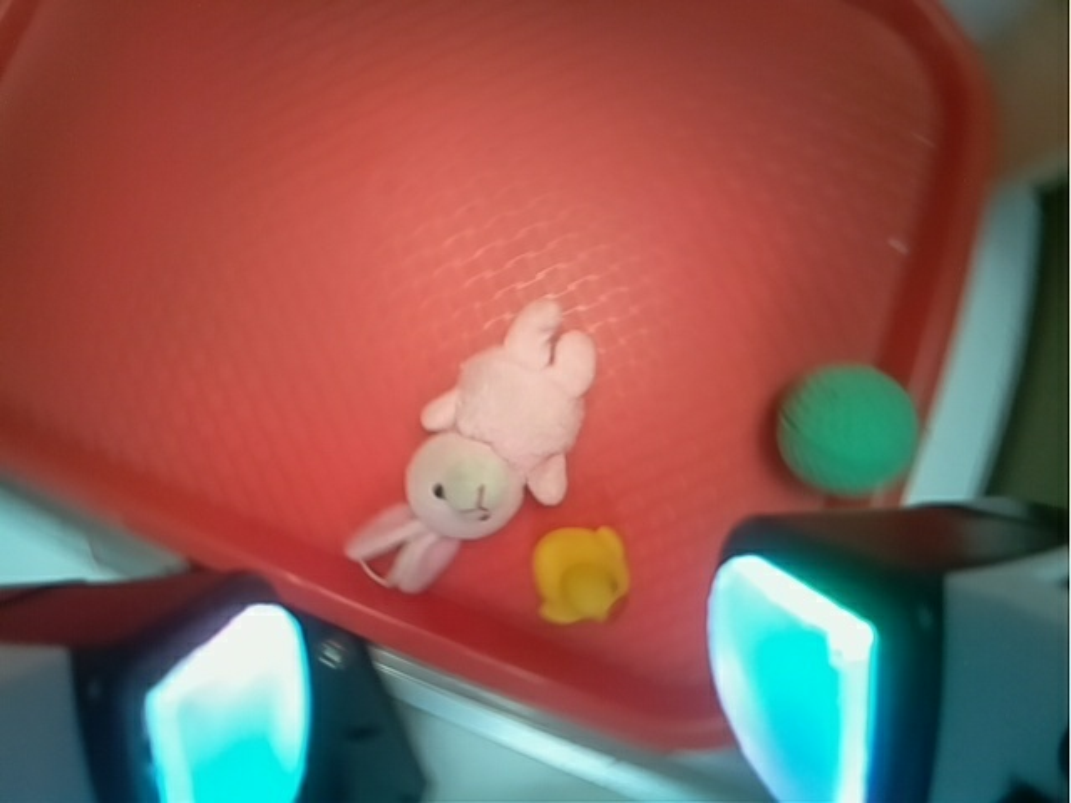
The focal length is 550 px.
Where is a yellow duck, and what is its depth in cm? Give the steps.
Pixel: (578, 561)
Edge pixels: (578, 527), (583, 619)
Apparent size = √((583 - 578)² + (619 - 527)²) = 92 px
Real size ≈ 3.1 cm
Distance = focal length × real size / apparent size = 550 × 3.1 / 92 = 18.5 cm
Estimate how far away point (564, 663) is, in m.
0.199
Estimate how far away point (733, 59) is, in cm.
20.8
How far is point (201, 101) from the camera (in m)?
0.207
